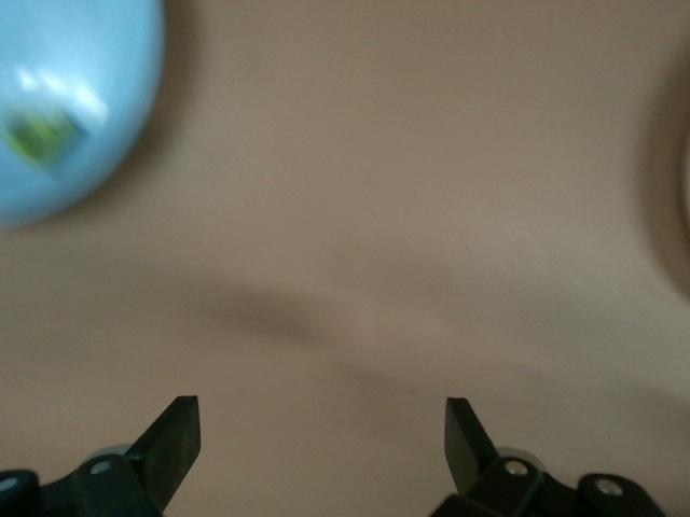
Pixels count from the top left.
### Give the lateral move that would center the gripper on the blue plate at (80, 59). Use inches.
Left by 5.1 in.

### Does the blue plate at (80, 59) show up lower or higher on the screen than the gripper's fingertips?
Higher.

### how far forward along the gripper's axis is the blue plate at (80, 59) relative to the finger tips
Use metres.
0.066 m.

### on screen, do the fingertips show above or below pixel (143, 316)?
Below.

